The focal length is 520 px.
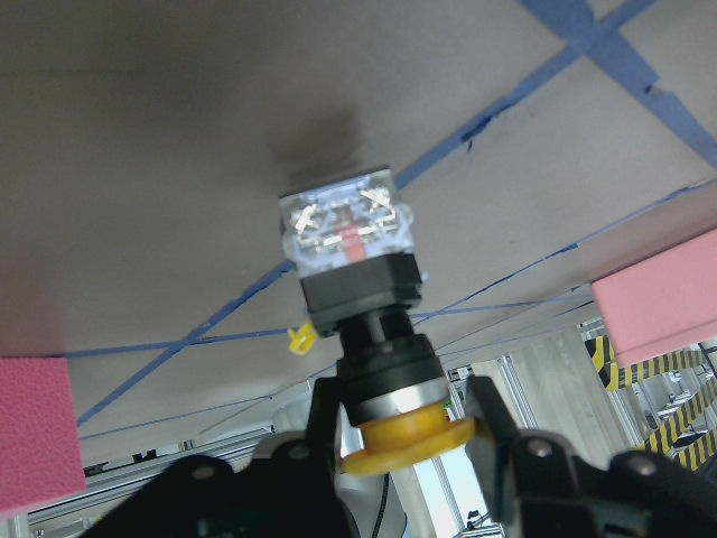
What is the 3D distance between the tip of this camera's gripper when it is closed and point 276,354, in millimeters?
261

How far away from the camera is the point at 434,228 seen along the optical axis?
0.814ft

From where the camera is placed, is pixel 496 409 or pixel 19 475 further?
pixel 19 475

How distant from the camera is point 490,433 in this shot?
128mm

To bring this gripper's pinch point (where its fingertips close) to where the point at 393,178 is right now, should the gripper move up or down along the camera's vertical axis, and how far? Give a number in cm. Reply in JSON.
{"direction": "up", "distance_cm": 7.0}

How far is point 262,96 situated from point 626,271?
56.9 cm

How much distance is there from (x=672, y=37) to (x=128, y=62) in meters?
0.15

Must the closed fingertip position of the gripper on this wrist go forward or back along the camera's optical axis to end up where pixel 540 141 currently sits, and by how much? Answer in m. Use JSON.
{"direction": "forward", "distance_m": 0.038}

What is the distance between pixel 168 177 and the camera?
138 mm

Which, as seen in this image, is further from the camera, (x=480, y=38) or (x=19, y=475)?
(x=19, y=475)

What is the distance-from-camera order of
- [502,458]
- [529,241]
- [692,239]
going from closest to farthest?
[502,458] < [529,241] < [692,239]

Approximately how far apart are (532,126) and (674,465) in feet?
0.39

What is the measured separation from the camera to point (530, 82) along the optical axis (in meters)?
0.15

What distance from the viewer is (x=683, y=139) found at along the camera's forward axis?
250mm

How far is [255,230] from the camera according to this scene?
0.611 feet

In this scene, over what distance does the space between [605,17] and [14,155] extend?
146 millimetres

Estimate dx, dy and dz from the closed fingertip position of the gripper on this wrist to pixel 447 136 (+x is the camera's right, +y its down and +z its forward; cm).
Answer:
(1.4, -8.1, 0.9)

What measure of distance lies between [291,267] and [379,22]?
0.452 feet

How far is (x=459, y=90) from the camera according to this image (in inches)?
5.74

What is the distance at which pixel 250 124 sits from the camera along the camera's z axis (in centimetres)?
12.9

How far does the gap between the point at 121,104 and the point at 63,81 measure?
0.01 metres

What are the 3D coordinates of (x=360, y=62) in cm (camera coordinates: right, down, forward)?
(-0.2, -4.7, 12.1)

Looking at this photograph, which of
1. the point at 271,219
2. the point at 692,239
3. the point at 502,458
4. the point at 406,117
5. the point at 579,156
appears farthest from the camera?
the point at 692,239

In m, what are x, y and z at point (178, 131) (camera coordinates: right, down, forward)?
(-0.044, -0.032, 0.122)

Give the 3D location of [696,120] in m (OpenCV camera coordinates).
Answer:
(0.145, -0.065, 0.230)

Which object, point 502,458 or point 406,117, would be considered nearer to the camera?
point 502,458

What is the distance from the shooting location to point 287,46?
0.11 meters
